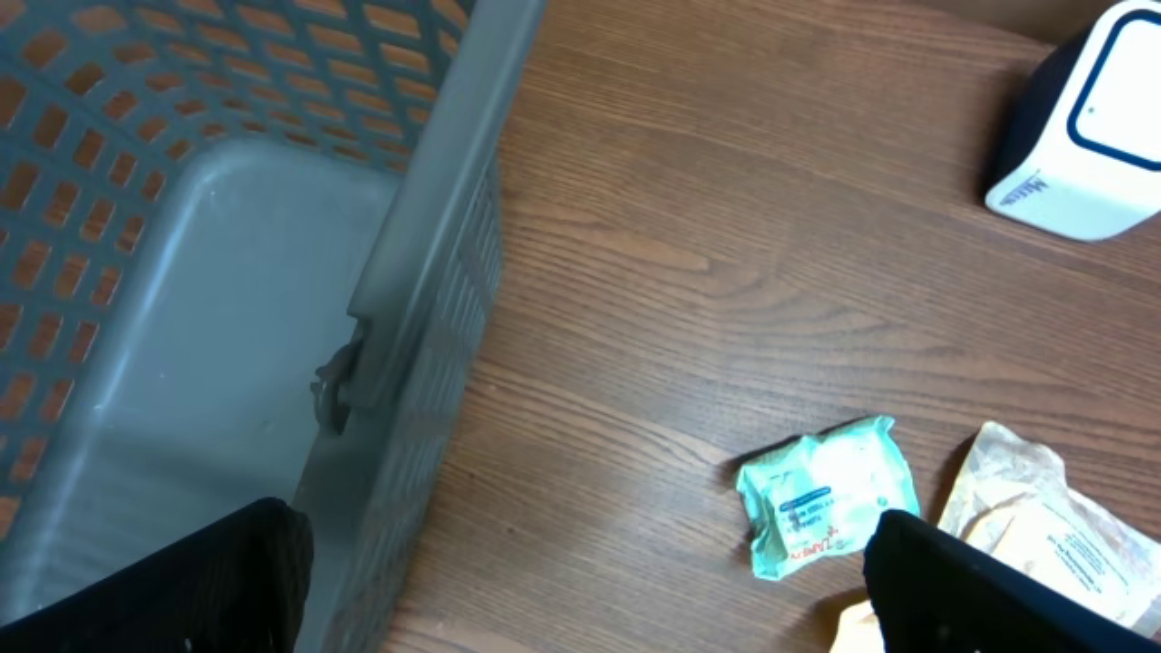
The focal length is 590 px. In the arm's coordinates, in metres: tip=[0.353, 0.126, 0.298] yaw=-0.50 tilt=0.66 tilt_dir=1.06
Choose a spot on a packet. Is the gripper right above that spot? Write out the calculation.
Packet: pixel (820, 487)
Where the gripper would land: (575, 470)
Error right in the image ~ 0.153 m
Error up in the image ~ -0.010 m
Image right, in the arm's axes = (cos(yaw), sin(yaw)) = (cos(-0.50), sin(-0.50)) = (0.878, -0.479)
Image up, in the arm's axes = (-sin(yaw), cos(yaw)) = (0.479, 0.878)
Move = error right * image right + error up * image up = 0.153 * (0.878, -0.479) + (-0.010) * (0.479, 0.878) = (0.130, -0.082) m
Goal = tip + move = (0.353, 0.126) + (0.130, -0.082) = (0.483, 0.044) m
Distance to move = sqrt(0.130**2 + (-0.082)**2) = 0.154 m
Lined up (within 0.02 m)? 0.154 >= 0.02, so no
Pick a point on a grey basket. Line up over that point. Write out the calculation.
Grey basket: pixel (227, 126)
Where the gripper would land: (575, 470)
Error right in the image ~ -0.229 m
Error up in the image ~ 0.218 m
Image right, in the arm's axes = (cos(yaw), sin(yaw)) = (cos(-0.50), sin(-0.50)) = (0.878, -0.479)
Image up, in the arm's axes = (-sin(yaw), cos(yaw)) = (0.479, 0.878)
Move = error right * image right + error up * image up = -0.229 * (0.878, -0.479) + 0.218 * (0.479, 0.878) = (-0.097, 0.301) m
Goal = tip + move = (0.353, 0.126) + (-0.097, 0.301) = (0.256, 0.427) m
Distance to move = sqrt((-0.097)**2 + 0.301**2) = 0.316 m
Already lined up (within 0.02 m)? 0.316 >= 0.02, so no
